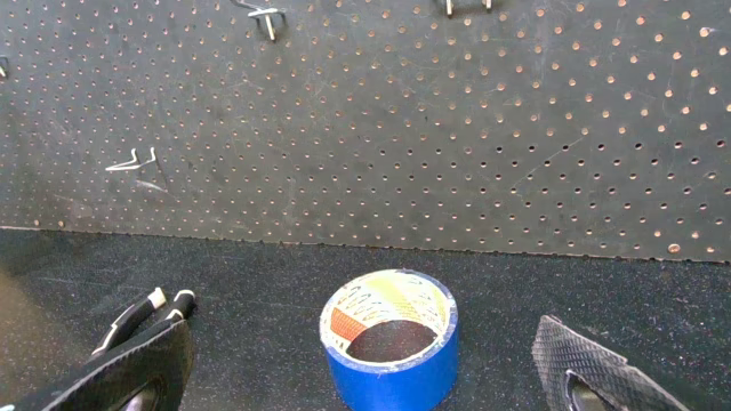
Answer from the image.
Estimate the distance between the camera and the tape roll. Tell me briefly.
It's about 281 mm away.
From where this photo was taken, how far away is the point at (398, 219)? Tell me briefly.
382 mm from the camera.
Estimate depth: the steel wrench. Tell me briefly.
The camera can't see the steel wrench from here.
